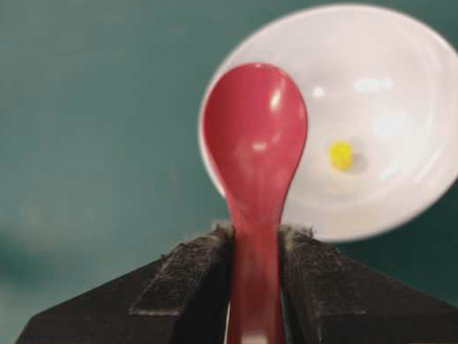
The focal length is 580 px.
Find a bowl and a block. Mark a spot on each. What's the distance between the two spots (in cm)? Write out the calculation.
Bowl: at (402, 118), depth ≈ 36.2 cm
Block: at (341, 154), depth ≈ 35.1 cm
Offset across the image ≈ 4.6 cm
Depth offset = 36.2 − 35.1 = 1.1 cm
Total distance = √(offset across the image² + depth offset²) = √(4.6² + 1.1²) = 4.7 cm
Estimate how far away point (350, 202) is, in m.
0.349
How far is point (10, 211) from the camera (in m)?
0.415
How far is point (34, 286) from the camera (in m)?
0.388
